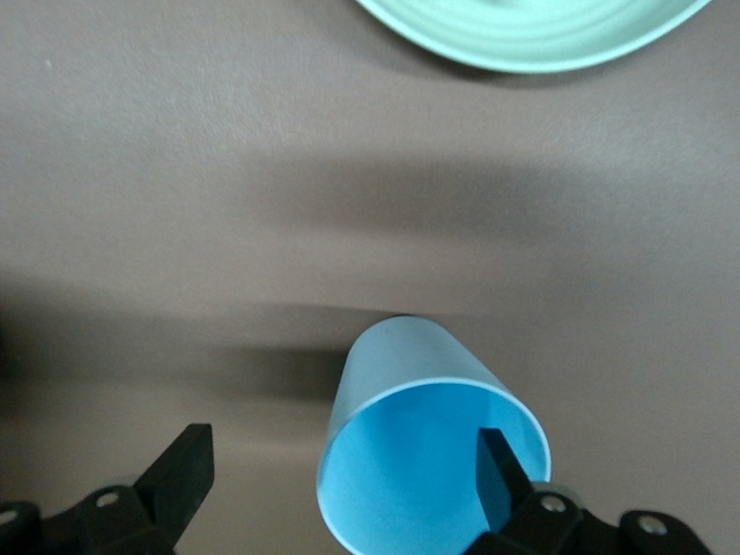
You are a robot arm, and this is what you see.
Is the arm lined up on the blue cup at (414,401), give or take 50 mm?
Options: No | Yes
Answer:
Yes
